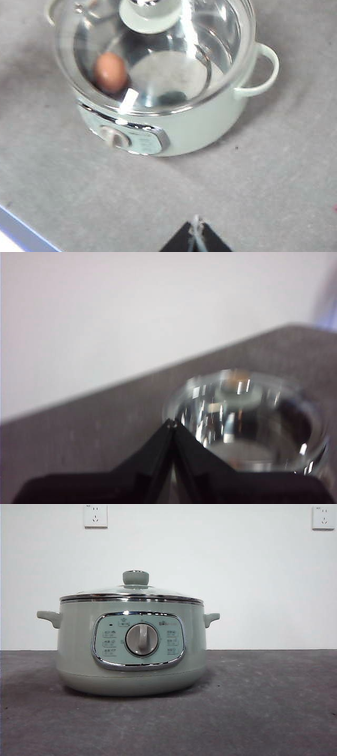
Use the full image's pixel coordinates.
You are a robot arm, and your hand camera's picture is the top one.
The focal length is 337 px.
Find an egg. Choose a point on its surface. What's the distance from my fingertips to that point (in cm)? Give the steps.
Where the fingertips would meet: pixel (198, 229), depth ≈ 13.4 cm
Egg: pixel (109, 73), depth ≈ 43.9 cm
Ahead = object depth - fingertip depth = 43.9 - 13.4 = 30.5 cm
Right of the fingertips ≈ -11.5 cm
Down from the fingertips ≈ -14.4 cm
Straight-line distance = sqrt(ahead^2 + right^2 + down^2) = sqrt(30.5^2 + (-11.5)^2 + (-14.4)^2) = 35.6 cm
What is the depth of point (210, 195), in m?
0.468
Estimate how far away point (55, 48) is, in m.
0.394
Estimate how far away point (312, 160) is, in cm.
47.9
